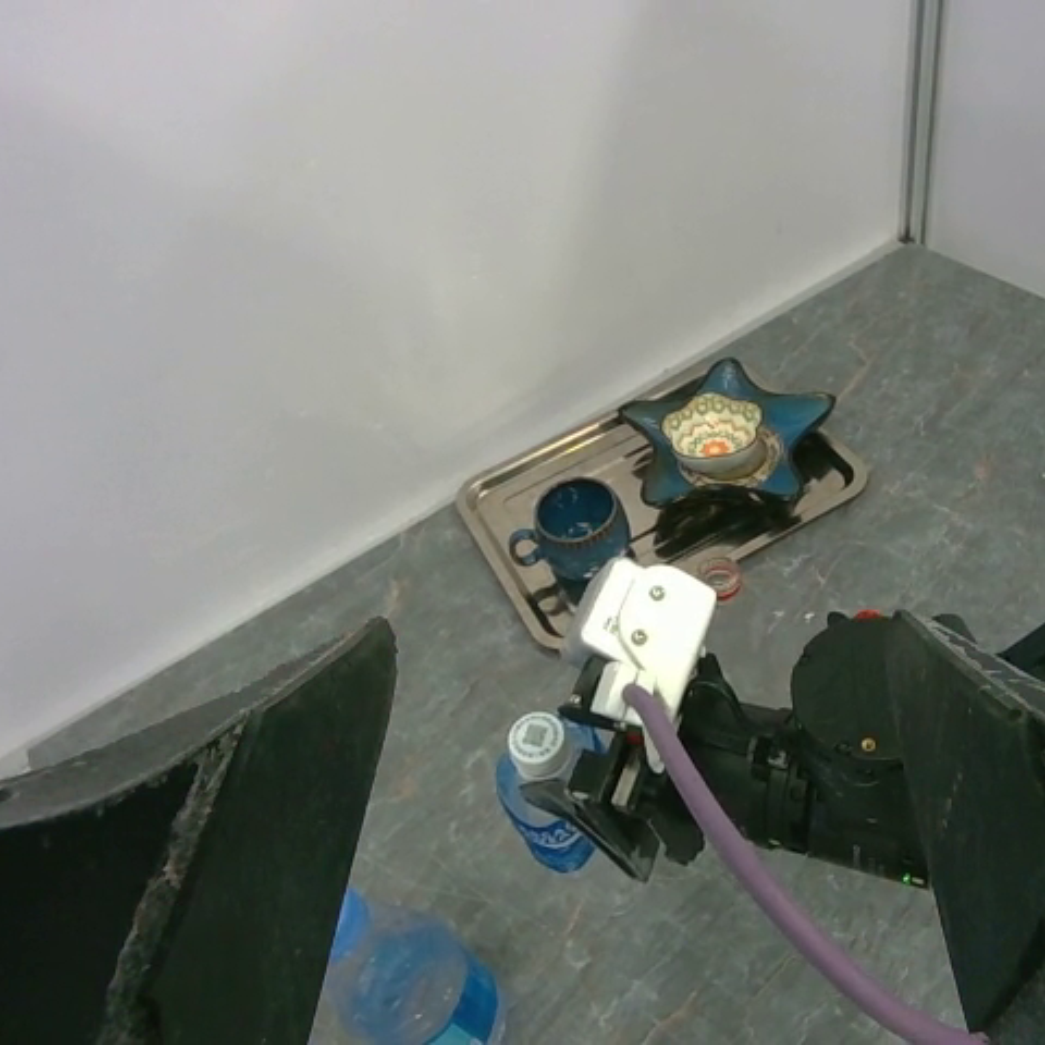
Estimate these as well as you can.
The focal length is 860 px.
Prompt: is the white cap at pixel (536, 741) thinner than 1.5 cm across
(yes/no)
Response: No

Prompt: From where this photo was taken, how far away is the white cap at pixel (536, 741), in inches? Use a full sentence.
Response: From the viewpoint of this photo, the white cap at pixel (536, 741) is 17.4 in away.

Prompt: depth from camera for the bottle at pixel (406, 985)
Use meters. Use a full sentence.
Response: The range from the camera to the bottle at pixel (406, 985) is 0.408 m.

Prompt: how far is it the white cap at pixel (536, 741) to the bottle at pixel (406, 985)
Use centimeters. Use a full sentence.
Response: The direct distance between the white cap at pixel (536, 741) and the bottle at pixel (406, 985) works out to 12.9 cm.

